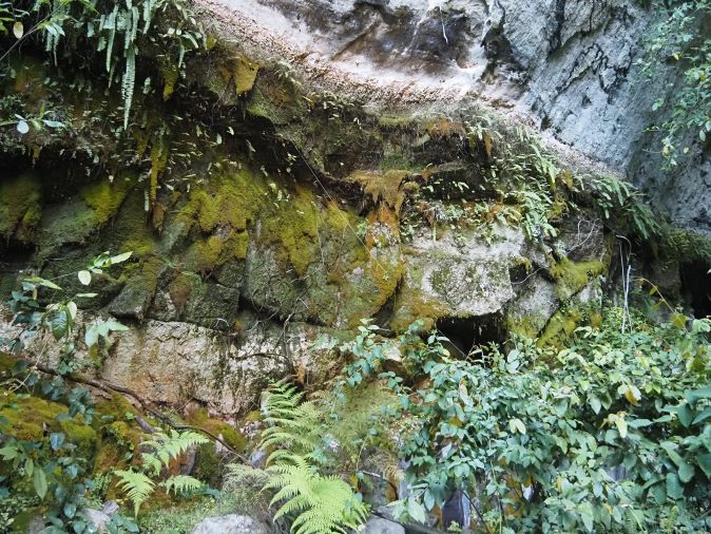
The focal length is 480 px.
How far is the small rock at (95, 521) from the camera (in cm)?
292.8
